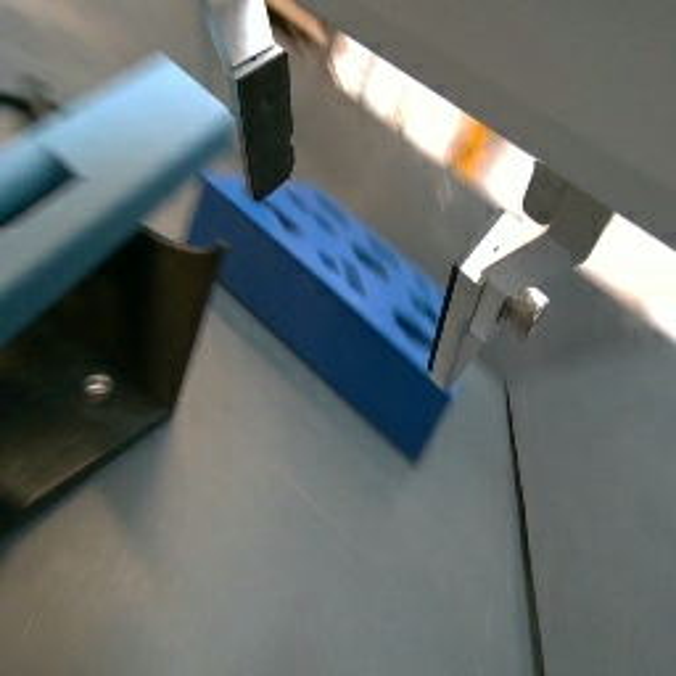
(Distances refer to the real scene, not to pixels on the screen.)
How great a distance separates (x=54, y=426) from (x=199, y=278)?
0.072m

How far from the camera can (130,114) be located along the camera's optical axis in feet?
0.629

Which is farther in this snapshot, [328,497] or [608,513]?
[608,513]

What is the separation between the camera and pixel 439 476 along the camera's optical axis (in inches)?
12.00

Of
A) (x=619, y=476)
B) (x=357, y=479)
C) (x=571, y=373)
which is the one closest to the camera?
(x=357, y=479)

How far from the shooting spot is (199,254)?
18.0 centimetres

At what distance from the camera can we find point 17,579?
0.422ft

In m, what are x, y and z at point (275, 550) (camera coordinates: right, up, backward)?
(-0.025, -0.072, -0.186)

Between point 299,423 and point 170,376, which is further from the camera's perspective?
point 299,423

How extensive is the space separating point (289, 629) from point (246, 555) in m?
0.029

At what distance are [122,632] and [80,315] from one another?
0.127 metres

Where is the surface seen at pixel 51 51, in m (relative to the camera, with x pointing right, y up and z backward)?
(-0.266, 0.205, -0.389)

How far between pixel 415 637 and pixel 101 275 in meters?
0.200

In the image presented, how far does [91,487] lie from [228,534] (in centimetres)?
5.7

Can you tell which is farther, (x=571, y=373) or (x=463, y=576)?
(x=571, y=373)

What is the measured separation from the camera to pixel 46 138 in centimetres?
17.3

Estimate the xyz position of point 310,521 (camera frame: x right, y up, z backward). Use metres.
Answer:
(-0.010, -0.070, -0.209)

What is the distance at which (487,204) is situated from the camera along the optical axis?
0.550 meters

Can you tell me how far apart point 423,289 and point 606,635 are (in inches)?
11.35

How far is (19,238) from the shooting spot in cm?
15.1

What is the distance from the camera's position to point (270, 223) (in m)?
0.328

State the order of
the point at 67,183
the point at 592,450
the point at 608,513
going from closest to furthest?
the point at 67,183 < the point at 608,513 < the point at 592,450

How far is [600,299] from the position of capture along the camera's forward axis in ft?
1.682
